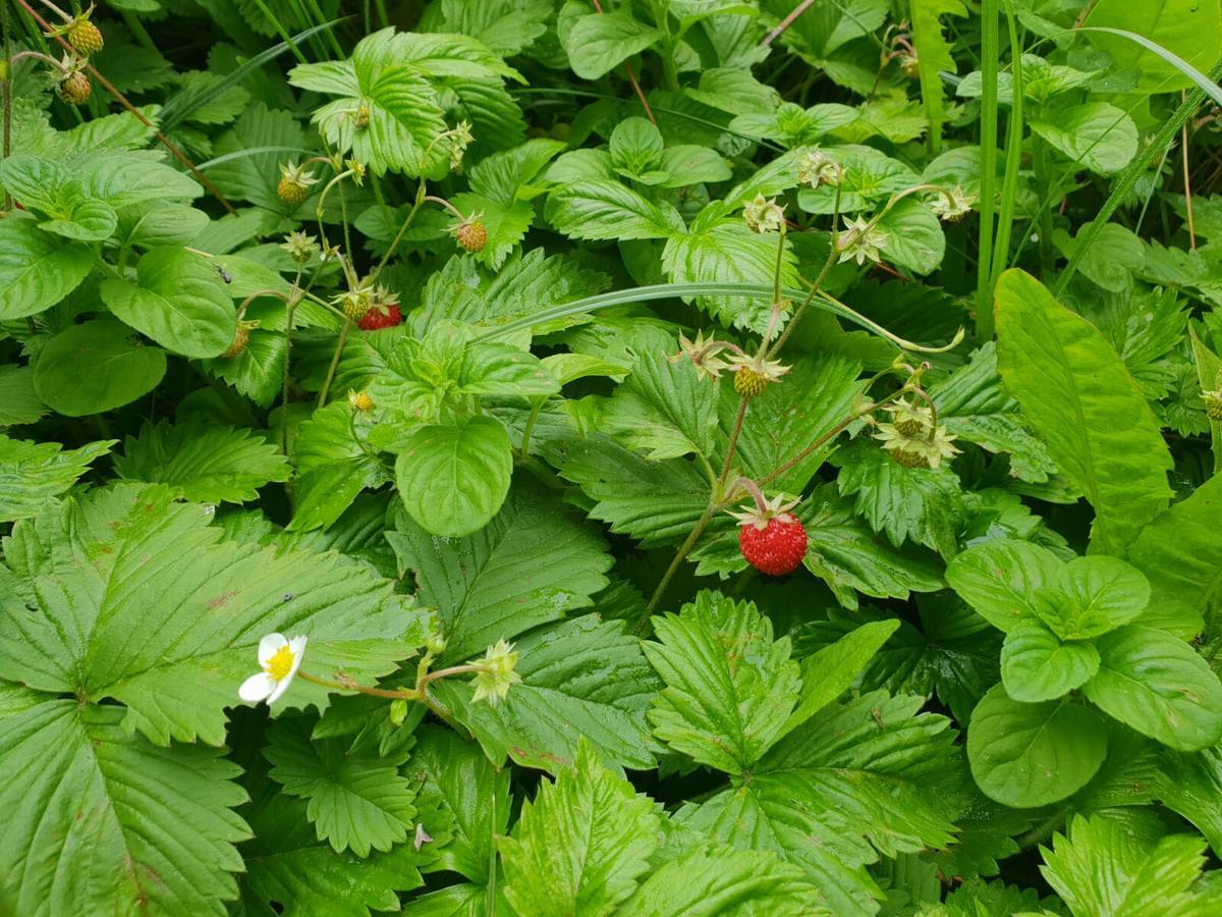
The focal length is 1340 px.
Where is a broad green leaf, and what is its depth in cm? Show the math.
Pixel: (1081, 410)
Endpoints: (1008, 270), (1145, 522)
Size in pixels = sqrt((1145 - 1008)^2 + (522 - 270)^2) = 287 px
Actual size: about 5.2 cm
Distance from the camera = focal length * actual size / size in pixels = 1340 * 5.2 / 287 = 24.3 cm
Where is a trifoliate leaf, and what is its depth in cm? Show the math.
Pixel: (566, 698)
Endpoints: (458, 717), (656, 681)
Size in pixels = sqrt((656 - 458)^2 + (717 - 681)^2) = 201 px
Actual size: about 3.5 cm
Distance from the camera = focal length * actual size / size in pixels = 1340 * 3.5 / 201 = 23.3 cm
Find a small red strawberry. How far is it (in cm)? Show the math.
Pixel: (771, 536)
Endpoints: (753, 485), (787, 573)
Size in pixels = sqrt((787 - 753)^2 + (573 - 485)^2) = 94 px
Actual size: about 1.6 cm
Distance from the camera = focal length * actual size / size in pixels = 1340 * 1.6 / 94 = 22.8 cm
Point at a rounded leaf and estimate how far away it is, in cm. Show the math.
Pixel: (1033, 748)
Endpoints: (967, 747), (1106, 751)
Size in pixels = sqrt((1106 - 967)^2 + (751 - 747)^2) = 139 px
Actual size: about 2.3 cm
Distance from the camera = focal length * actual size / size in pixels = 1340 * 2.3 / 139 = 22.2 cm
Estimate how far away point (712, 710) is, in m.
0.228
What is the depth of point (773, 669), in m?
0.232
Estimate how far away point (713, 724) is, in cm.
22.7
